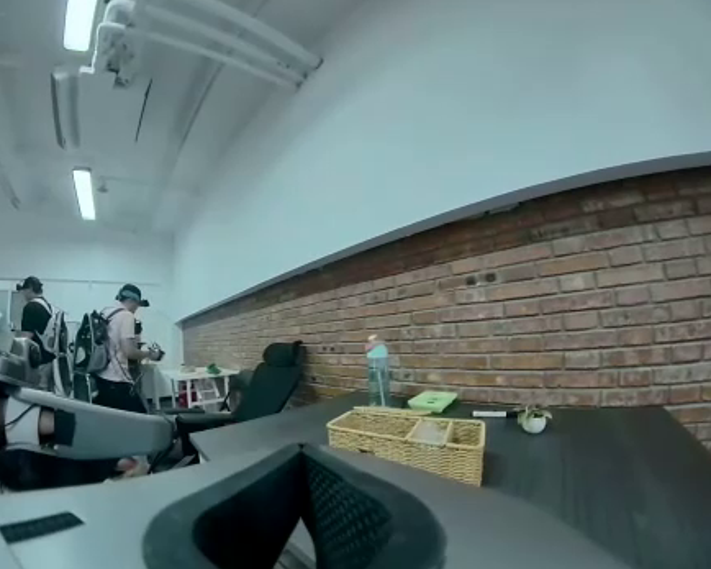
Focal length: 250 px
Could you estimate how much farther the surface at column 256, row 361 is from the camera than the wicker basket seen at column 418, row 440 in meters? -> About 1.47 m
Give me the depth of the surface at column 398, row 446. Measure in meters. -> About 0.39 m
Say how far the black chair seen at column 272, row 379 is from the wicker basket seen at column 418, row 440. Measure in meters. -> About 1.17 m
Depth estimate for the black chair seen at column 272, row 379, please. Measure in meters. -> About 1.34 m
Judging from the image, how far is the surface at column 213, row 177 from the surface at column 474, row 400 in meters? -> About 3.27 m
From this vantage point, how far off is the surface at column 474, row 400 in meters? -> About 0.84 m
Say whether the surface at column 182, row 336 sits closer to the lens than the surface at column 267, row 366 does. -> Nope
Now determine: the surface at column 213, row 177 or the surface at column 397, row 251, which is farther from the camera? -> The surface at column 213, row 177
